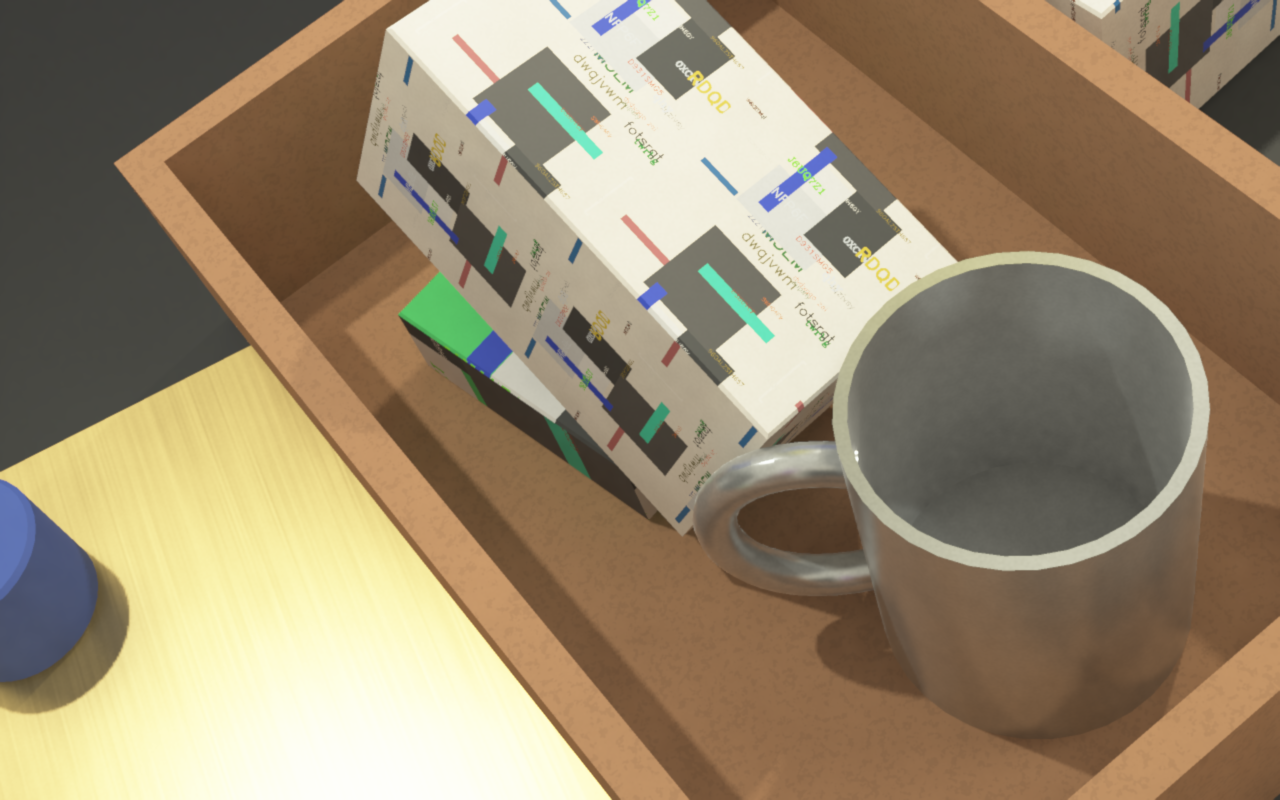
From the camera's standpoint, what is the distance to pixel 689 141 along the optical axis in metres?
0.407

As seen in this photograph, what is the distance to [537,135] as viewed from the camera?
0.399 metres

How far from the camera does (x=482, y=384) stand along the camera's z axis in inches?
19.27

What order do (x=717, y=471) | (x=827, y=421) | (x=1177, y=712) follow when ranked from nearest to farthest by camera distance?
(x=1177, y=712) < (x=717, y=471) < (x=827, y=421)

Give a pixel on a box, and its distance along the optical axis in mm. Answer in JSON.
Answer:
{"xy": [638, 220], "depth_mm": 397}

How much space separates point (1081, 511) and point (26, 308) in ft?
1.076

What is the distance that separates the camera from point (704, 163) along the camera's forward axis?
0.406m

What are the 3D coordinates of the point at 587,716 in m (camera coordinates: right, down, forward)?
(-0.011, 0.065, 0.374)

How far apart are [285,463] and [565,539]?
0.090 metres

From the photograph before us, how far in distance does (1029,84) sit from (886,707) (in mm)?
158

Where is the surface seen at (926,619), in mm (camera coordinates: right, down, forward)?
(61, 47, 387)

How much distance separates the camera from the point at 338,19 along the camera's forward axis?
49.5 centimetres

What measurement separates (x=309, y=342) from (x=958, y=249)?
0.588 feet

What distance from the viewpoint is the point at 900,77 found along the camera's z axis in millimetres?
518

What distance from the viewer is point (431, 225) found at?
447 mm

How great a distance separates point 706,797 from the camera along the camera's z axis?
0.435 metres

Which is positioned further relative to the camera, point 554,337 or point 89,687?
point 89,687
